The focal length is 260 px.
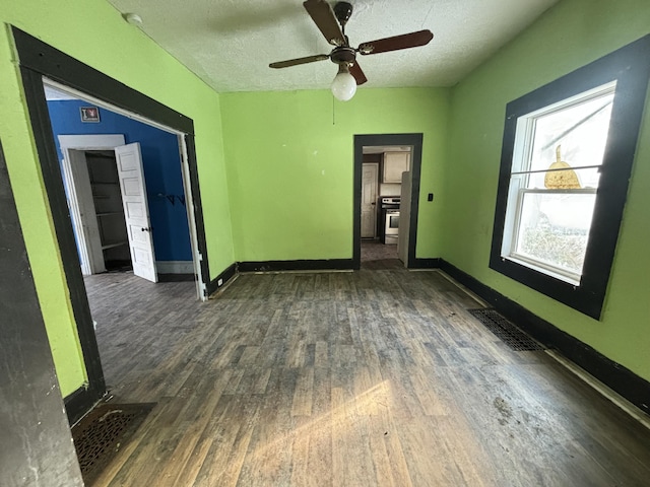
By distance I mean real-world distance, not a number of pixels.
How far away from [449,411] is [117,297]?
3910mm

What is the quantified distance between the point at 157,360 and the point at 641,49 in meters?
3.88

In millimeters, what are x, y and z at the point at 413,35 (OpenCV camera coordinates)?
(626, -1469, 1813)

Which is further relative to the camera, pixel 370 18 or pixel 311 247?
pixel 311 247

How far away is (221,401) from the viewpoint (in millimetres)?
1680

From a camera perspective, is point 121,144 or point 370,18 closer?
point 370,18

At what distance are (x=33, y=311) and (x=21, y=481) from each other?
1.81 ft

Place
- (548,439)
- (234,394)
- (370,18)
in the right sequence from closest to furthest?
(548,439) < (234,394) < (370,18)

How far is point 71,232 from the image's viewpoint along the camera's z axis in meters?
1.56

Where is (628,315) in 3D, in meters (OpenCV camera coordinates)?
(1.88, 0.44, 1.60)

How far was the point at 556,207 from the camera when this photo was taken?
2.25 meters

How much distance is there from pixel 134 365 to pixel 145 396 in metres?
0.43

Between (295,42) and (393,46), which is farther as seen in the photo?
(295,42)

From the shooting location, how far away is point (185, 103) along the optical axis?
290 cm

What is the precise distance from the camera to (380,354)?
2125 millimetres

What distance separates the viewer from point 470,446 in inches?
52.9

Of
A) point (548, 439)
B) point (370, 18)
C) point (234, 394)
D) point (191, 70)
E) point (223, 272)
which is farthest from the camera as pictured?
point (223, 272)

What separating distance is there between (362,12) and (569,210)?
2318mm

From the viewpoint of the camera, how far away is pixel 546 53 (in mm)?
2117

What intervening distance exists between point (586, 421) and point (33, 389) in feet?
8.56

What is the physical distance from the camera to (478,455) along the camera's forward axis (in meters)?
1.30

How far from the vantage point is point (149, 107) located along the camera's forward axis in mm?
2268

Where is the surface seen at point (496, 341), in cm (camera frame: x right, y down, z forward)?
(150, 86, 225)
